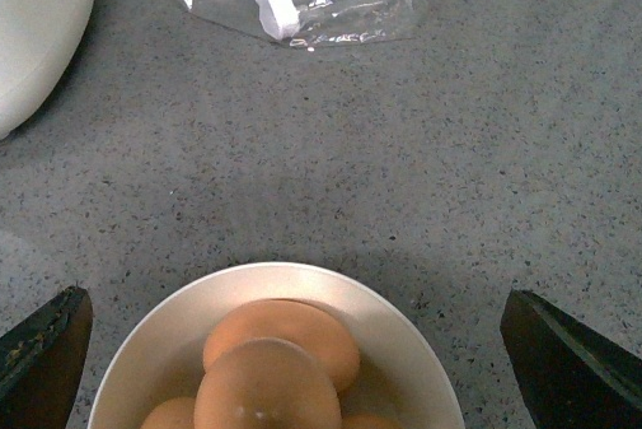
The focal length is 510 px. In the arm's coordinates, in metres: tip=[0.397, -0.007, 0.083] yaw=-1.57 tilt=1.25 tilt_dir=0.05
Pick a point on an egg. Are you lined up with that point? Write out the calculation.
Egg: pixel (268, 409)
Going straight down, the gripper lands at: (299, 384)
Error right in the image ~ -0.009 m
Error up in the image ~ -0.006 m
Image right, in the arm's axes = (cos(yaw), sin(yaw)) = (cos(-1.57), sin(-1.57)) = (0.001, -1.000)
Image up, in the arm's axes = (-sin(yaw), cos(yaw)) = (1.000, 0.001)
Move = error right * image right + error up * image up = -0.009 * (0.001, -1.000) + (-0.006) * (1.000, 0.001) = (-0.006, 0.009) m
New position = tip + move = (0.397, -0.007) + (-0.006, 0.009) = (0.391, 0.002) m
Distance to move = sqrt((-0.006)**2 + 0.009**2) = 0.011 m
Lined up (within 0.02 m)? 0.011 < 0.02, so yes
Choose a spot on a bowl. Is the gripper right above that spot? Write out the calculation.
Bowl: pixel (402, 383)
Going straight down, the gripper lands at: (299, 384)
Error right in the image ~ 0.033 m
Error up in the image ~ 0.015 m
Image right, in the arm's axes = (cos(yaw), sin(yaw)) = (cos(-1.57), sin(-1.57)) = (0.001, -1.000)
Image up, in the arm's axes = (-sin(yaw), cos(yaw)) = (1.000, 0.001)
Move = error right * image right + error up * image up = 0.033 * (0.001, -1.000) + 0.015 * (1.000, 0.001) = (0.015, -0.033) m
New position = tip + move = (0.397, -0.007) + (0.015, -0.033) = (0.412, -0.040) m
Distance to move = sqrt(0.015**2 + (-0.033)**2) = 0.036 m
Lined up (within 0.02 m)? 0.036 >= 0.02, so no
